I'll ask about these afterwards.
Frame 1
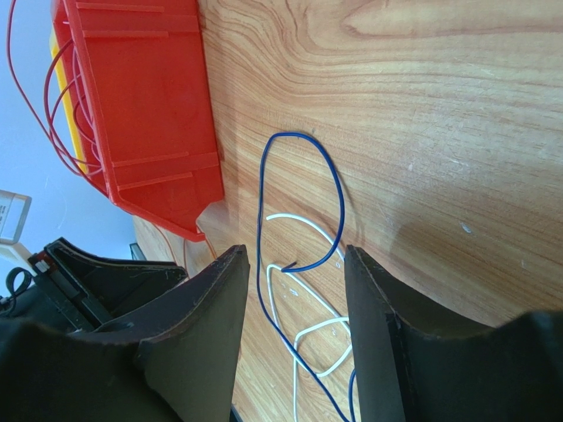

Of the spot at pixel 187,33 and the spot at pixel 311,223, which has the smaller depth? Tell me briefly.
The spot at pixel 311,223 sits closer.
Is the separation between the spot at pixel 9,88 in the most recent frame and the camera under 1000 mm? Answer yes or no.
Yes
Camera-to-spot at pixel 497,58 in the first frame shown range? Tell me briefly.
About 99 mm from the camera.
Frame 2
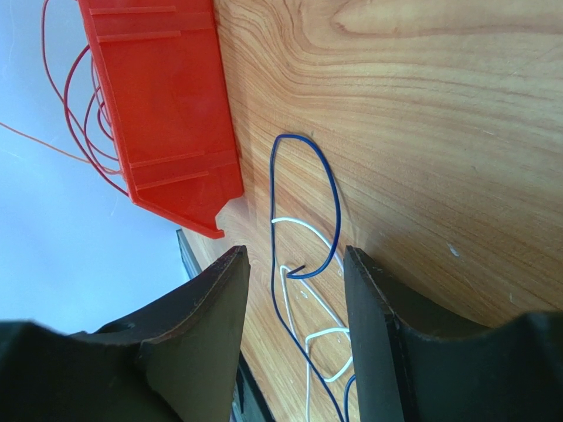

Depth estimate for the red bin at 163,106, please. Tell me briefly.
It's about 251 mm away.
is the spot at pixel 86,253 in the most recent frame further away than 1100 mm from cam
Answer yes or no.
No
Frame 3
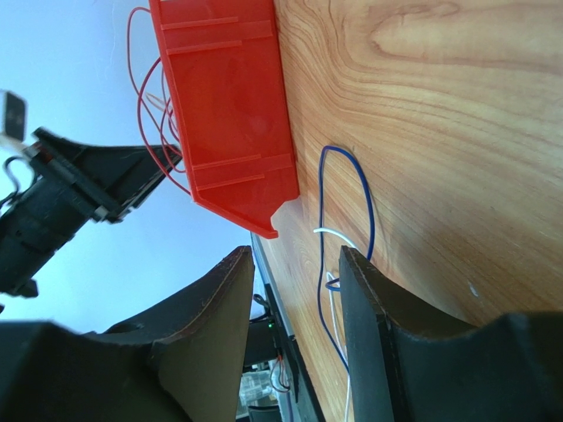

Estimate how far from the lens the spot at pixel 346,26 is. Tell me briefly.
147 mm.
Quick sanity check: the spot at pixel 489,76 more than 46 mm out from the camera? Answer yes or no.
Yes
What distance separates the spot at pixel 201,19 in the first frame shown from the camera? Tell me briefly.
Estimated at 256 mm.
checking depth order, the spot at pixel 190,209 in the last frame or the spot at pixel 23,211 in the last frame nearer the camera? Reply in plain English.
Going with the spot at pixel 23,211 in the last frame.
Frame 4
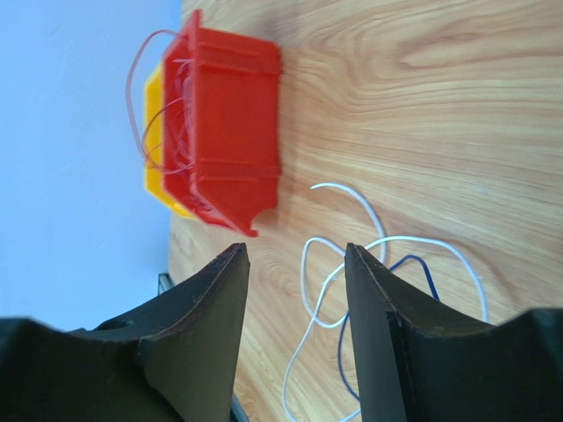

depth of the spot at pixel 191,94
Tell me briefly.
I'd estimate 300 mm.
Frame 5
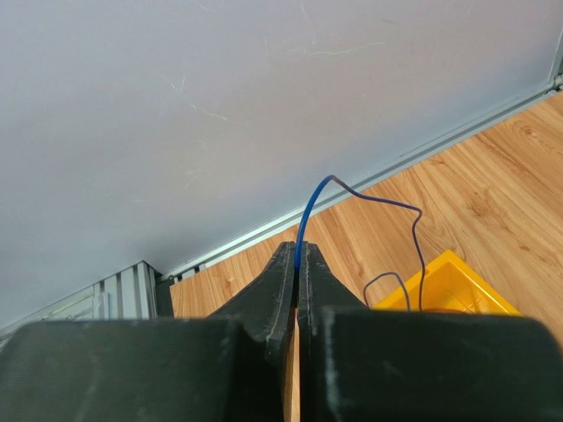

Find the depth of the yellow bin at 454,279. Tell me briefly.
Roughly 382 mm.
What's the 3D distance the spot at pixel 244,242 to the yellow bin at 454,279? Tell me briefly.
Estimated: 331 mm.
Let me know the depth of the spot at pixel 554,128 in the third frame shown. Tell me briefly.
It's roughly 67 mm from the lens.
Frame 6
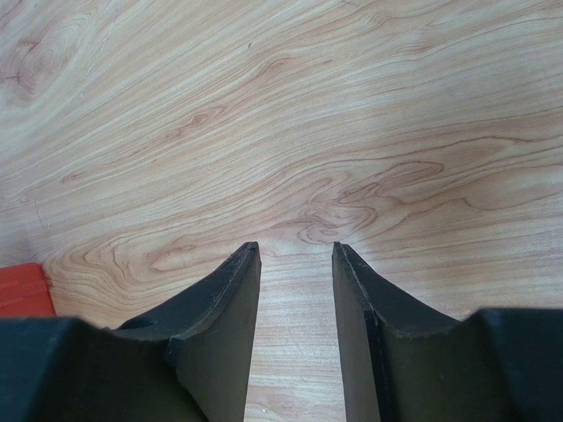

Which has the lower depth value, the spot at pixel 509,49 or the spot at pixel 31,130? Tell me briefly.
The spot at pixel 509,49 is closest.
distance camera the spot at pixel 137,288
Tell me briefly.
Approximately 286 mm.
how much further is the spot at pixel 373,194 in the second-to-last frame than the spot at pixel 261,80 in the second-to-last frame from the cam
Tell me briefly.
Close to 97 mm.
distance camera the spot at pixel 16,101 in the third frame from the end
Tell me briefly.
That's 637 mm.
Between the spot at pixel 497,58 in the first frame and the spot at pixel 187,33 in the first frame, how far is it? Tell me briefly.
Somewhere around 211 mm.
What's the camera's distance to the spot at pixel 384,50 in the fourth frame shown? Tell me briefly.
221 mm.
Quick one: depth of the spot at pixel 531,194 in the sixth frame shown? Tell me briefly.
The depth is 148 mm.
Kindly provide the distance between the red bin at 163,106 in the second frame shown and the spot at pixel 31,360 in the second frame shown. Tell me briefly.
About 237 mm apart.
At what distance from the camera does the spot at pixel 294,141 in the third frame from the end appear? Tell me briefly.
Looks like 316 mm.
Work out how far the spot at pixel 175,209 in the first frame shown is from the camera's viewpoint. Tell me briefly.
266 mm.
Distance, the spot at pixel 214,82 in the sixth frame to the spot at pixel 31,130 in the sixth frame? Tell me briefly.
About 220 mm apart.
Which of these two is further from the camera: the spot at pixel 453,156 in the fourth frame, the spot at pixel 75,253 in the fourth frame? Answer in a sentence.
The spot at pixel 75,253 in the fourth frame is further away.
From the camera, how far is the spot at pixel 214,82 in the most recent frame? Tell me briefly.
About 230 mm from the camera.
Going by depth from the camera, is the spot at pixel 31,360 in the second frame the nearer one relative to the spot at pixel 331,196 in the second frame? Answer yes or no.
Yes
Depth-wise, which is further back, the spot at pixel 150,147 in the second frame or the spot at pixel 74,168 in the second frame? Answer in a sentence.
The spot at pixel 74,168 in the second frame is further.
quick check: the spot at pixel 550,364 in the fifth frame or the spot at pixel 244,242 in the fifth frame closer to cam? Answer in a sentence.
The spot at pixel 550,364 in the fifth frame sits closer.
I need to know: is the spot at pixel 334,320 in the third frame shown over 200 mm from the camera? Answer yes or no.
Yes
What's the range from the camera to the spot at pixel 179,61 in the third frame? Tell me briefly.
248 mm.
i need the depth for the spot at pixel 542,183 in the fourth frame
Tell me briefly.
Its depth is about 144 mm.
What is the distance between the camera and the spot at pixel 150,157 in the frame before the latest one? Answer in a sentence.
The spot at pixel 150,157 in the frame before the latest one sits about 469 mm away.
